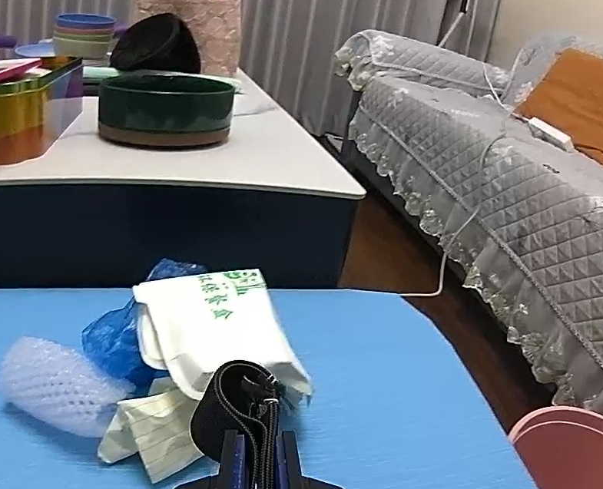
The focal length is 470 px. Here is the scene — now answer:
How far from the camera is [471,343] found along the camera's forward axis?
0.998 m

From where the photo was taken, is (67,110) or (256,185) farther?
(67,110)

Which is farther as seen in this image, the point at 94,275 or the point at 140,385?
the point at 94,275

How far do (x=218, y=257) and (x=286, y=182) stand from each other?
0.089m

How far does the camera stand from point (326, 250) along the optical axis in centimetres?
44.1

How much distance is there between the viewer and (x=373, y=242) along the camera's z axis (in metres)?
1.364

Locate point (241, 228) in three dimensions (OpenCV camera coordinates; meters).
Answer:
(-0.051, -0.014, 0.408)

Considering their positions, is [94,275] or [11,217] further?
[94,275]

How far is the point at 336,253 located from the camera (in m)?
0.446

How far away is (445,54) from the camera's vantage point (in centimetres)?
178.3

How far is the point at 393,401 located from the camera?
33.5 cm

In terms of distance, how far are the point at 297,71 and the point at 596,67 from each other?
1.352 metres

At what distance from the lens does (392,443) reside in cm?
29.8

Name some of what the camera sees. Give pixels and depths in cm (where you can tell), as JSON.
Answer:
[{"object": "white bag", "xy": [219, 330], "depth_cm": 25.1}, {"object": "black strap", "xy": [238, 399], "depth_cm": 12.9}, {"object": "blue bag", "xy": [119, 336], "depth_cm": 26.2}, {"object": "foam net", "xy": [53, 382]}]

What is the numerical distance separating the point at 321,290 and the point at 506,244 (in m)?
0.648

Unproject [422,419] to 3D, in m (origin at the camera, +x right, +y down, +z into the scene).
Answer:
(0.091, 0.126, 0.324)

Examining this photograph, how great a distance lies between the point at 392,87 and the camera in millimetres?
1516

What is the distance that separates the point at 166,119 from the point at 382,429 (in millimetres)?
330
